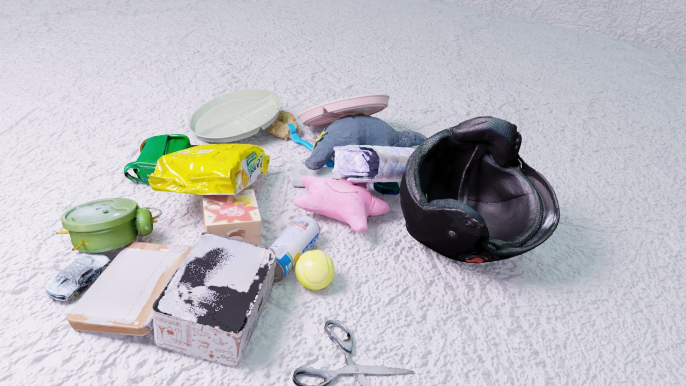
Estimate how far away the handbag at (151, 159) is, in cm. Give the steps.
Endpoints: (130, 180), (182, 134)
Physical size ≈ 14.3 cm
Apparent size = sqrt((182 - 130)^2 + (180 - 134)^2) = 69 px
Focal length ≈ 490 px
Depth = focal length * physical size / apparent size = 490 * 14.3 / 69 = 101.6 cm
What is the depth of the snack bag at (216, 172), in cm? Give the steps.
Endpoints: (155, 169), (268, 169)
Physical size ≈ 21.5 cm
Apparent size = 268 - 155 = 113 px
Depth = focal length * physical size / apparent size = 490 * 21.5 / 113 = 93.2 cm
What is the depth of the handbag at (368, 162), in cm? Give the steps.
Endpoints: (333, 150), (415, 150)
Physical size ≈ 16.4 cm
Apparent size = 415 - 333 = 82 px
Depth = focal length * physical size / apparent size = 490 * 16.4 / 82 = 98.0 cm
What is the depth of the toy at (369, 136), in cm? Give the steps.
Endpoints: (305, 163), (424, 135)
Physical size ≈ 28.7 cm
Apparent size = sqrt((424 - 305)^2 + (163 - 135)^2) = 122 px
Depth = focal length * physical size / apparent size = 490 * 28.7 / 122 = 115.3 cm
